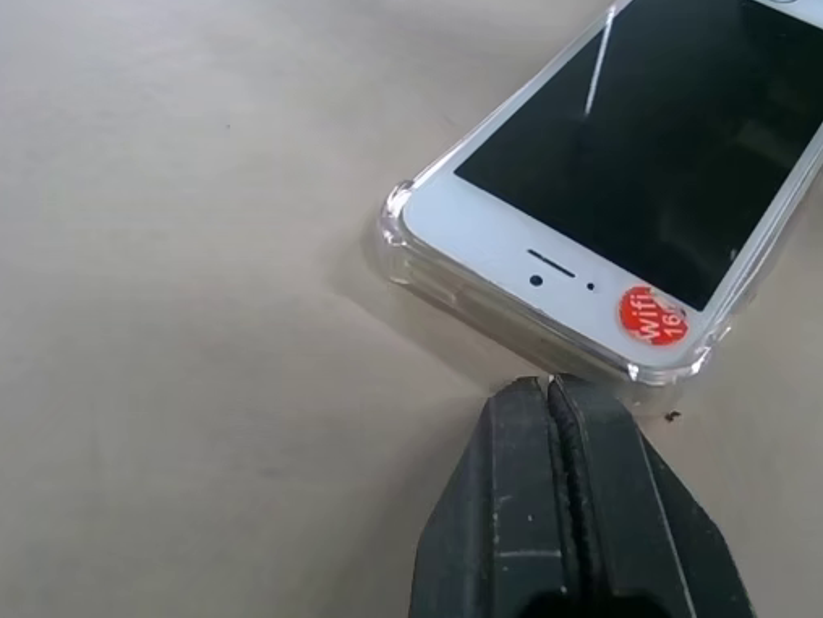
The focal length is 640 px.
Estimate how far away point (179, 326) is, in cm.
10.5
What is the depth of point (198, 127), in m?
0.13
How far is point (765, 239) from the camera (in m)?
0.12
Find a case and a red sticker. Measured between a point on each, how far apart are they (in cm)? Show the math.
Case: pixel (409, 261), depth ≈ 11.1 cm
Red sticker: pixel (648, 318), depth ≈ 10.5 cm
Offset across the image ≈ 4.1 cm
Depth offset = 11.1 - 10.5 = 0.6 cm
Total distance = √(offset across the image² + depth offset²) = √(4.1² + 0.6²) = 4.1 cm
